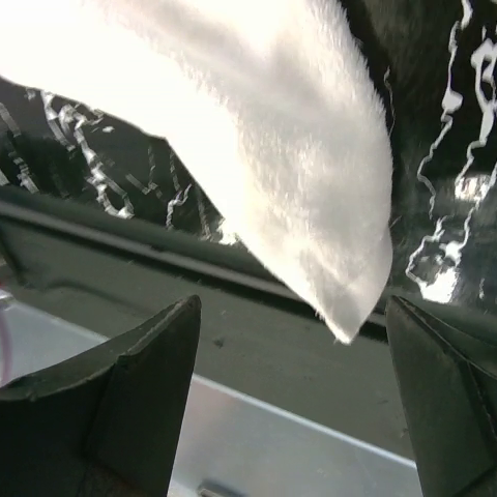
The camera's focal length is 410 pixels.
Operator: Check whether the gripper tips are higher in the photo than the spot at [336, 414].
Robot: yes
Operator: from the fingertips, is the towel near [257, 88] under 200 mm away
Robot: yes
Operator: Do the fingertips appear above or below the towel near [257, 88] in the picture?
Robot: below
